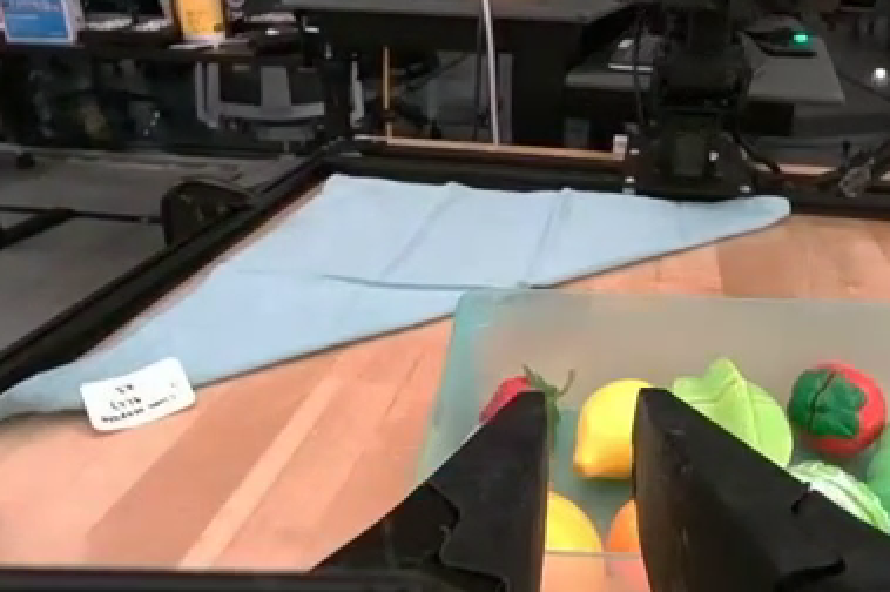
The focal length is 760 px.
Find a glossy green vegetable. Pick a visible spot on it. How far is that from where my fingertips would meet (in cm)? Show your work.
Where the fingertips would meet: pixel (594, 426), depth ≈ 11.0 cm
Glossy green vegetable: pixel (738, 405), depth ≈ 34.7 cm
Forward = object depth - fingertip depth = 34.7 - 11.0 = 23.7 cm
Right of the fingertips ≈ 8.8 cm
Down from the fingertips ≈ 3.2 cm
Straight-line distance = √(forward² + right² + down²) = √(23.7² + 8.8² + 3.2²) = 25.5 cm
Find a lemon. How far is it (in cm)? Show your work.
Location: (602, 440)
Edge pixels: (598, 476), (618, 382)
Span in pixels = √((618 - 598)² + (476 - 382)²) = 96 px
True span ≈ 4.5 cm
Distance from the camera = focal length · true span / span in pixels = 760 · 4.5 / 96 = 35.6 cm
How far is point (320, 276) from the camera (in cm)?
55.1
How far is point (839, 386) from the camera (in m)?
0.36
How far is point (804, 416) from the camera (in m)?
0.37
